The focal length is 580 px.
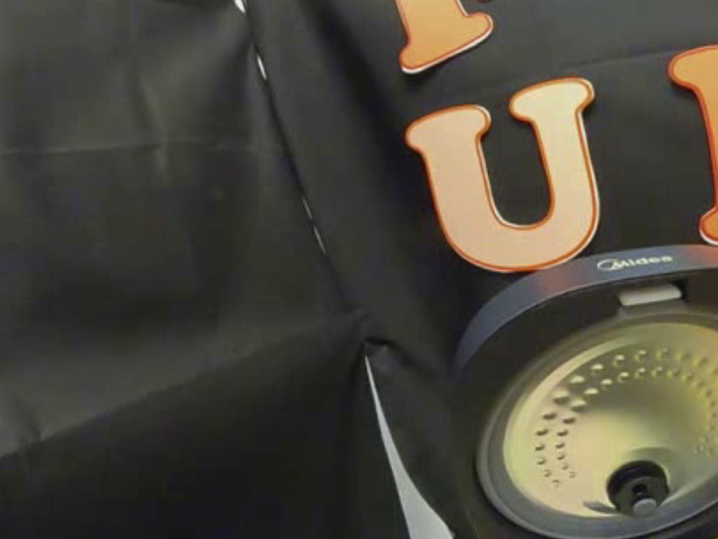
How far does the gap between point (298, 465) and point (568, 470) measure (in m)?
0.678

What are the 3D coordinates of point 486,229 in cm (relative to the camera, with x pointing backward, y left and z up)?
(-85.5, -19.3, 7.2)

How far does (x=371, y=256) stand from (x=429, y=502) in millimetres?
619

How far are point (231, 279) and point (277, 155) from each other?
0.332m

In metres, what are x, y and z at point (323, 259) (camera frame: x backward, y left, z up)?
(-1.103, 0.070, 0.022)

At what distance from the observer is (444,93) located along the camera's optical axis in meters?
0.883

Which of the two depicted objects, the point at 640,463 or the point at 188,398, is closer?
the point at 640,463

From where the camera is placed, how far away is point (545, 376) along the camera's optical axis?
280 millimetres

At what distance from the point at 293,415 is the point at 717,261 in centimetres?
79.2

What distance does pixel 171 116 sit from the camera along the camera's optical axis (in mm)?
911

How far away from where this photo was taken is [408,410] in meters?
1.097

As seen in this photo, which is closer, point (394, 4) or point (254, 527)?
point (254, 527)

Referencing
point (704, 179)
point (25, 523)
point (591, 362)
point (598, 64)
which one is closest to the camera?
point (591, 362)

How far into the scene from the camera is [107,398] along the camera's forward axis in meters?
0.663

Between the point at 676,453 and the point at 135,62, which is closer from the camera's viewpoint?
the point at 676,453

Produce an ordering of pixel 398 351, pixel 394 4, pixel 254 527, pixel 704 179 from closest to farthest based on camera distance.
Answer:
pixel 704 179, pixel 254 527, pixel 394 4, pixel 398 351

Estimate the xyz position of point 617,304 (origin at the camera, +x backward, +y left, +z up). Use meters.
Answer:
(-0.251, -0.123, -0.017)

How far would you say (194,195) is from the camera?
0.898 m

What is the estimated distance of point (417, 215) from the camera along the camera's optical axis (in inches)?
39.16

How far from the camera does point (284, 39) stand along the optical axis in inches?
43.29

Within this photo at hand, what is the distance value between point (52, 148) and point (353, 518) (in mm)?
896

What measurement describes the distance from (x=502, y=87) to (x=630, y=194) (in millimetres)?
275

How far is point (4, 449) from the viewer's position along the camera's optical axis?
0.534m
